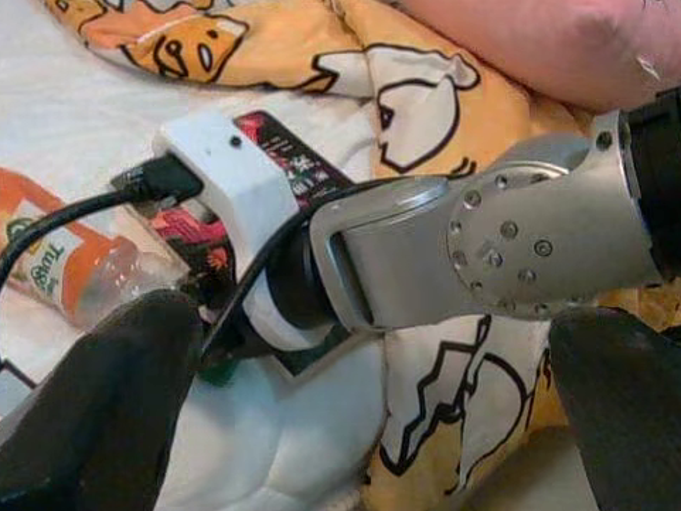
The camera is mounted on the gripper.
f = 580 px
(1) Give the 3D distance separating pixel column 592, row 382 and pixel column 87, row 397. Give it in centimeters. Round it.
Solution: Pixel column 592, row 382 and pixel column 87, row 397 sit about 7 centimeters from each other.
(2) Give the 3D distance separating pixel column 207, row 283 and pixel column 288, row 507. Give it in centimeters. Round it.
Solution: Pixel column 207, row 283 and pixel column 288, row 507 sit about 15 centimeters from each other.
(3) Give the 3D distance separating pixel column 285, row 21 and pixel column 584, row 265. Give it in centimeters. Round it.
Solution: Pixel column 285, row 21 and pixel column 584, row 265 sit about 50 centimeters from each other.
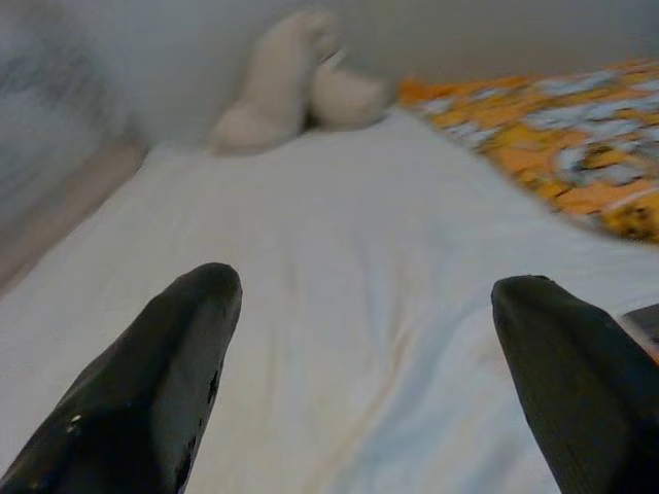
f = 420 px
(4) Give the 3D distance separating pixel column 485, row 197 and pixel column 217, row 235. Give it in centimeters. Round it.
Solution: Pixel column 485, row 197 and pixel column 217, row 235 sit about 41 centimeters from each other.
(5) Give the 3D distance separating pixel column 196, row 233 and pixel column 188, row 439. Give it in centimeters. Round it.
Solution: Pixel column 196, row 233 and pixel column 188, row 439 sit about 64 centimeters from each other.
(6) Give the 3D distance separating pixel column 484, row 212 and pixel column 625, row 131. Give it in centimeters. Round it.
Solution: Pixel column 484, row 212 and pixel column 625, row 131 sit about 37 centimeters from each other.
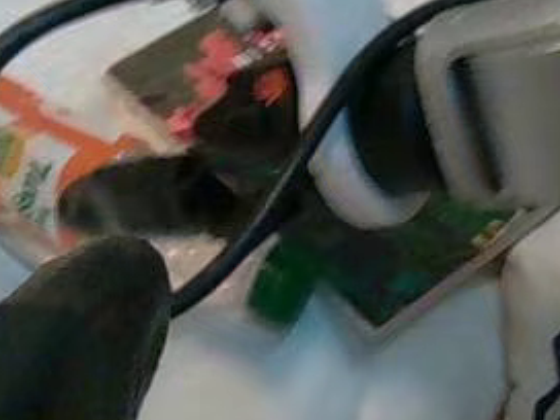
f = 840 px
(7) Give the 3D distance separating pixel column 505, row 241 and pixel column 62, row 173. Give it in centimeters. Round it.
Solution: Pixel column 505, row 241 and pixel column 62, row 173 sit about 19 centimeters from each other.
(8) Give the 3D distance separating pixel column 287, row 116 and pixel column 291, row 11. Give it in centimeters. Round it.
Solution: Pixel column 287, row 116 and pixel column 291, row 11 sit about 3 centimeters from each other.
(9) Give the 3D distance separating pixel column 190, row 208 and pixel column 285, row 120. Give it in centimeters. Round it.
Solution: Pixel column 190, row 208 and pixel column 285, row 120 sit about 5 centimeters from each other.
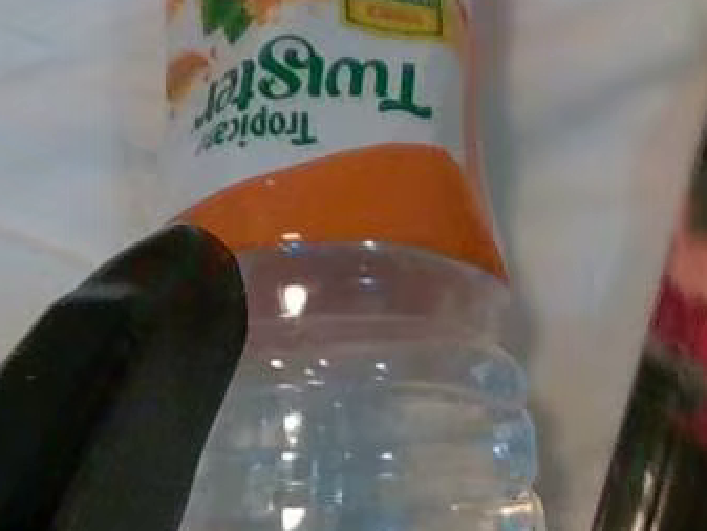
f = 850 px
(10) Give the 3D distance separating pixel column 649, row 294 and pixel column 630, row 22. Give it in centimeters. Round it.
Solution: Pixel column 649, row 294 and pixel column 630, row 22 sit about 6 centimeters from each other.
(11) Give the 3D distance separating pixel column 376, row 492 and pixel column 632, row 515. Give it in centimeters. Round it.
Solution: Pixel column 376, row 492 and pixel column 632, row 515 sit about 4 centimeters from each other.
(12) Give the 3D distance separating pixel column 624, row 515 and pixel column 546, row 57. Give it in centimeters. Round it.
Solution: Pixel column 624, row 515 and pixel column 546, row 57 sit about 9 centimeters from each other.
